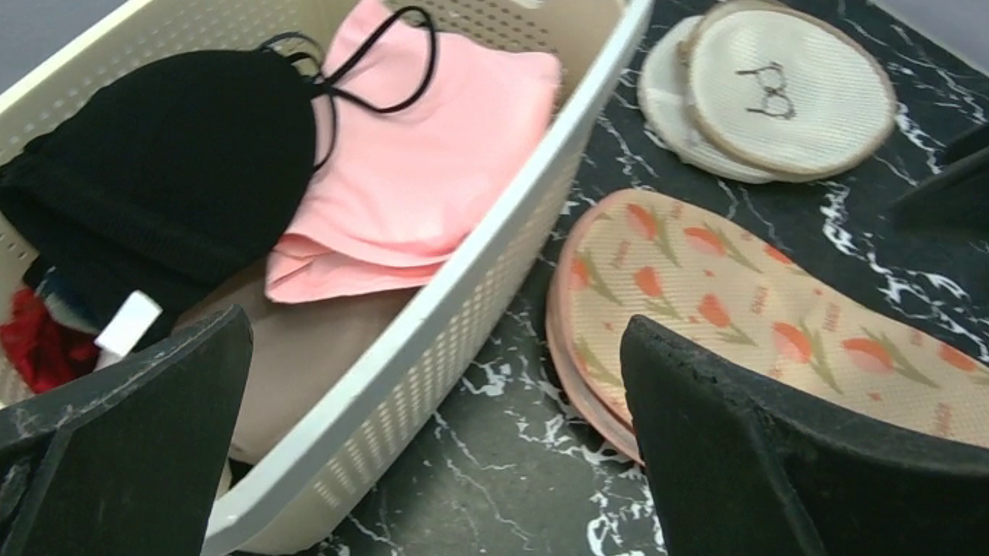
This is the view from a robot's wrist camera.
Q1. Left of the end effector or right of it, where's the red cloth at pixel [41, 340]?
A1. Easy: left.

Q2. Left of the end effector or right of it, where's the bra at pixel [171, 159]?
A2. Easy: left.

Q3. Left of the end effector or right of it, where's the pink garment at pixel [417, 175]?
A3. Easy: left.

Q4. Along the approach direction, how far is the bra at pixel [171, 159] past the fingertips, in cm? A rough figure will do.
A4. 14 centimetres in the pointing direction.

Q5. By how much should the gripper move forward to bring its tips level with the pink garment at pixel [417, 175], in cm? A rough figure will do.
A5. It's 16 centimetres.

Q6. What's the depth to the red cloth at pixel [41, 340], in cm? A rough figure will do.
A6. Somewhere near 35 centimetres.

